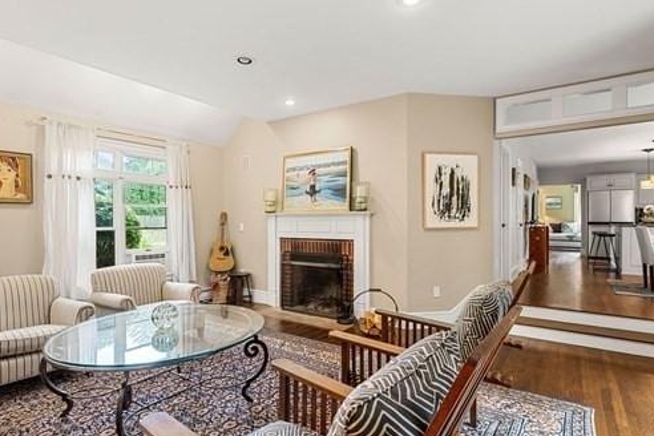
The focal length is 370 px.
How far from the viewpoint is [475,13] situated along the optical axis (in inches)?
104

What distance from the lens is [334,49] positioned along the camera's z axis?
321 cm

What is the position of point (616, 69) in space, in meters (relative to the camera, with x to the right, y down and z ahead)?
(2.78, -1.42, 3.64)

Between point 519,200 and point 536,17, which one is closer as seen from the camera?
point 536,17

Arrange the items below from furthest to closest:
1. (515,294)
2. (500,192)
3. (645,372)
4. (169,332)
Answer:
1. (500,192)
2. (645,372)
3. (169,332)
4. (515,294)

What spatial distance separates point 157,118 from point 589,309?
19.1 feet

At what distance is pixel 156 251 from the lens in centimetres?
533

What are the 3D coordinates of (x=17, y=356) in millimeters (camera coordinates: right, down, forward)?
(-2193, 986, 2626)

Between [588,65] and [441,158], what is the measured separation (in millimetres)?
1573

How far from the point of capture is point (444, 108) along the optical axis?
14.4 ft

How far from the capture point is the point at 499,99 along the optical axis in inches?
173

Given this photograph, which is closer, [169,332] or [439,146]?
[169,332]

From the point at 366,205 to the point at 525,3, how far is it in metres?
2.55

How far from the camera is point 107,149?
187 inches

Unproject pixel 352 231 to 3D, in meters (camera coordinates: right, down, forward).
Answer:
(0.32, 0.18, 4.68)

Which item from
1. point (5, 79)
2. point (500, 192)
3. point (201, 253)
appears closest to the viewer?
point (5, 79)

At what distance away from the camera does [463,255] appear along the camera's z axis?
14.6 ft

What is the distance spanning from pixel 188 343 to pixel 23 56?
3433 millimetres

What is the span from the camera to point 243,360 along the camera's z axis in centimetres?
322

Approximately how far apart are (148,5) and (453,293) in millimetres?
4029

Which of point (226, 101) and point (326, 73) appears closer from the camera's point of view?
point (326, 73)

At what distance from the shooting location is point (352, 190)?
473 centimetres

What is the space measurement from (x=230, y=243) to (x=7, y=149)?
3010 mm
